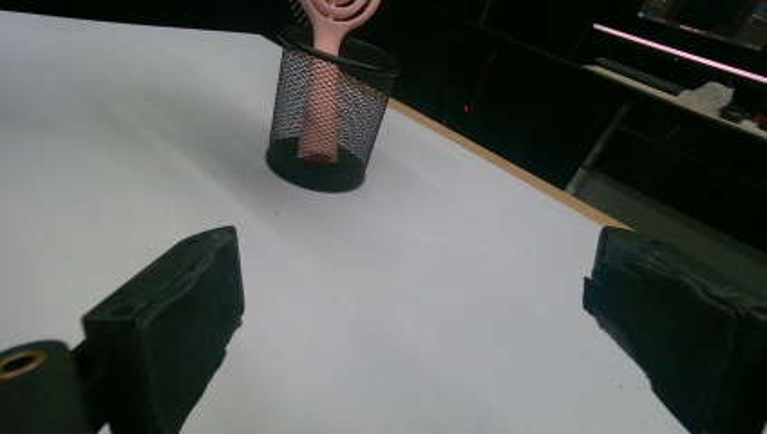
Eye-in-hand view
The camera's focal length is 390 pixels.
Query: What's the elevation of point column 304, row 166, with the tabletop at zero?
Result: It's 17 mm up.
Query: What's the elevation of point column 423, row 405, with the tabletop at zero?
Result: It's 0 mm up.
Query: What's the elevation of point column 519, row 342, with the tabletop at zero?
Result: Its height is 0 mm.
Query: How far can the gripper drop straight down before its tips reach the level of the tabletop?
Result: I'd estimate 91 mm.
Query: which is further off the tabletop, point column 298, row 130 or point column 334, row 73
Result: It's point column 334, row 73.
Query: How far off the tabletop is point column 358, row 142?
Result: Its height is 43 mm.
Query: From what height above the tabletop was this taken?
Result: The camera is at 152 mm.
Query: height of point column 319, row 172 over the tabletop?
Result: It's 15 mm up.
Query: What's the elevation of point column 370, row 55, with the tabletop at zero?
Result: It's 94 mm up.
